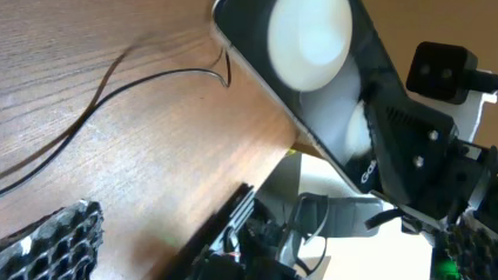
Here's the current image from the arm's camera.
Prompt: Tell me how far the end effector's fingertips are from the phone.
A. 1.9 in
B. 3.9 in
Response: B

